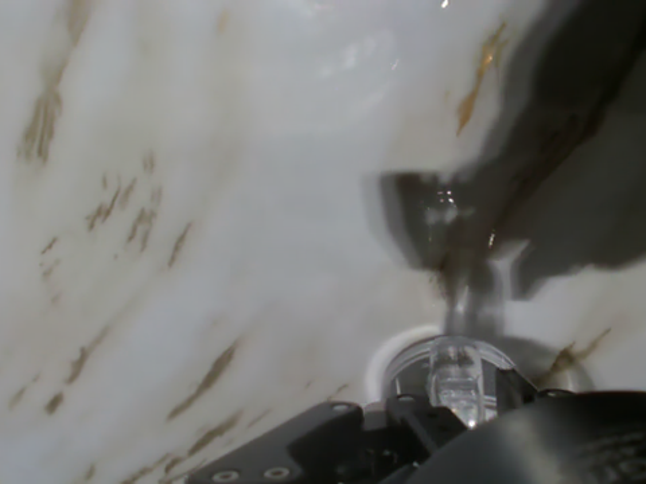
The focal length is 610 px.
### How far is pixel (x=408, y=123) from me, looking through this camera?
9.8 inches

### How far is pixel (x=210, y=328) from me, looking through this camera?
12.4 inches

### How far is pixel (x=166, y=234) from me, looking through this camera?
11.4 inches

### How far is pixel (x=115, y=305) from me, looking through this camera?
12.4 inches

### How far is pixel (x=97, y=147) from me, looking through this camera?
10.8 inches

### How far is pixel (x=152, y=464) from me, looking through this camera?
14.6 inches

